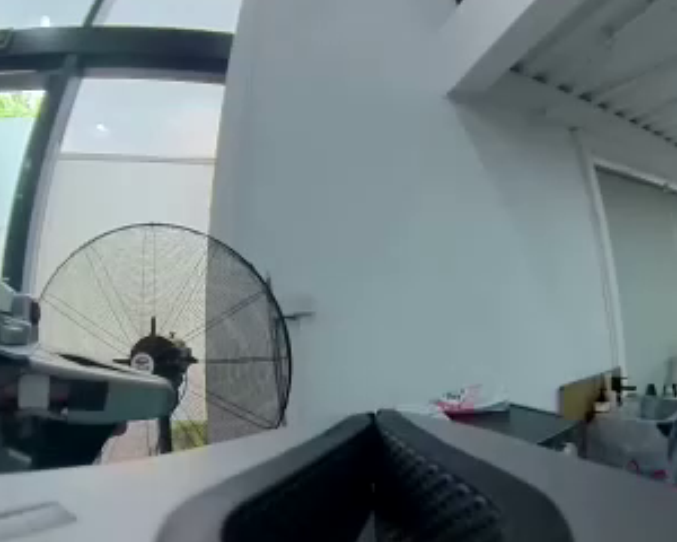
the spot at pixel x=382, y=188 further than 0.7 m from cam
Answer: Yes
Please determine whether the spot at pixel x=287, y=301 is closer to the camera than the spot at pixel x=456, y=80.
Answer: Yes
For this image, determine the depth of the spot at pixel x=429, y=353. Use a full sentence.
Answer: The depth of the spot at pixel x=429, y=353 is 1.45 m.
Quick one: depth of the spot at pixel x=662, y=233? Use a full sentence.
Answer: The spot at pixel x=662, y=233 is at a depth of 2.37 m.
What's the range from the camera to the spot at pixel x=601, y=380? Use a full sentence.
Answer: The distance between the camera and the spot at pixel x=601, y=380 comes out to 1.62 m.
